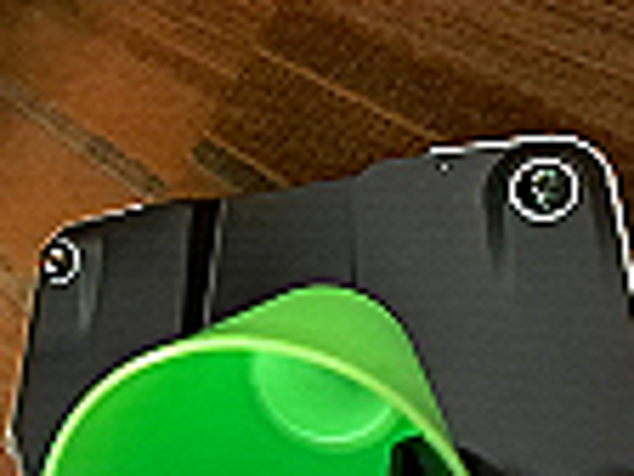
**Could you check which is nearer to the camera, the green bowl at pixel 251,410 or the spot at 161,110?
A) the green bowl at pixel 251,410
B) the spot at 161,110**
A

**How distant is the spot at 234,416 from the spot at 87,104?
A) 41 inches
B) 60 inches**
A

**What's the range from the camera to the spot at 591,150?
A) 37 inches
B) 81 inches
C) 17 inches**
C

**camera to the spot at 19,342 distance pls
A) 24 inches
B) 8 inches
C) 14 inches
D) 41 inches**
D

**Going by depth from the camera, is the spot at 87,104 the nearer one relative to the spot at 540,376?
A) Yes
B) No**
B

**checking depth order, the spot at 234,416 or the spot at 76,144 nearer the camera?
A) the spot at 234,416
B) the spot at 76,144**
A

